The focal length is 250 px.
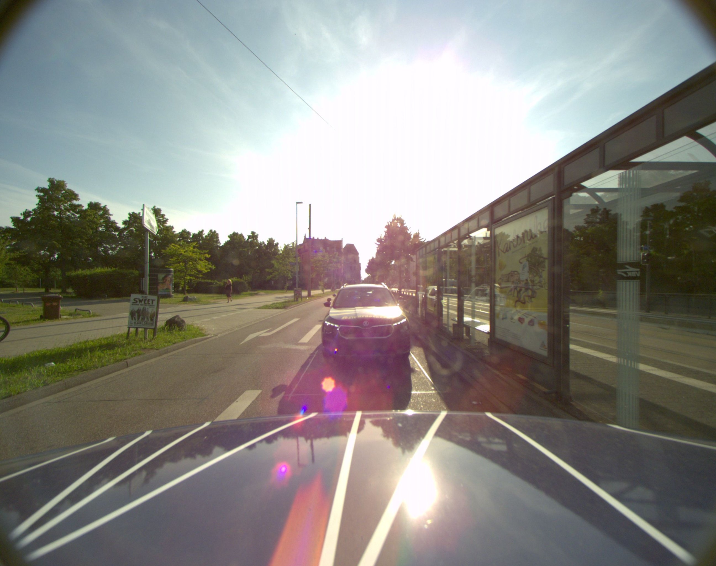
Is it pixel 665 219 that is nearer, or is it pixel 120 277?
pixel 665 219

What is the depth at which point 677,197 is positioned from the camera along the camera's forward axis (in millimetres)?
3061

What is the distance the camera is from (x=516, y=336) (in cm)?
334

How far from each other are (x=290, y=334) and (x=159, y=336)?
12.1 ft

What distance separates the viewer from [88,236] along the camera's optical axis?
31128mm

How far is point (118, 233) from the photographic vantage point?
4071cm

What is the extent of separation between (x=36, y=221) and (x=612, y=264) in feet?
197

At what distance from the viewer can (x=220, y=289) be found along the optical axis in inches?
1386

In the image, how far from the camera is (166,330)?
7.80 metres

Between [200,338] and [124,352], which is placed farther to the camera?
[200,338]

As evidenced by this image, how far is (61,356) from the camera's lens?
17.7 feet

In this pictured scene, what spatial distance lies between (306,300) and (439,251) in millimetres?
18262

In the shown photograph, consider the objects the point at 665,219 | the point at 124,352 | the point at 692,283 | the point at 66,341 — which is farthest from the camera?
the point at 692,283

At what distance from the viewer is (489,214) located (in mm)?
4001

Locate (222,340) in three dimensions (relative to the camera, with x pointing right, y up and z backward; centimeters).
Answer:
(-430, -172, -788)

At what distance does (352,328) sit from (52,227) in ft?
144

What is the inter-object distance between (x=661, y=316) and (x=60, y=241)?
5154cm

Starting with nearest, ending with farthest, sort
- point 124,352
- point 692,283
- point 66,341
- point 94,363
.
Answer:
point 94,363
point 124,352
point 66,341
point 692,283

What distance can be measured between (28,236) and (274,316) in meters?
34.8

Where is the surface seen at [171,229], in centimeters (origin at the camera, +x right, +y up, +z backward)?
(-2988, 887, -3991)

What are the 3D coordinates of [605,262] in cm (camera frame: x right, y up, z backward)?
(2219, 205, -2266)

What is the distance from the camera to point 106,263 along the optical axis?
35.7m

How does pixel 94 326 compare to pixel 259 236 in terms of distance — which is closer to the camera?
pixel 94 326
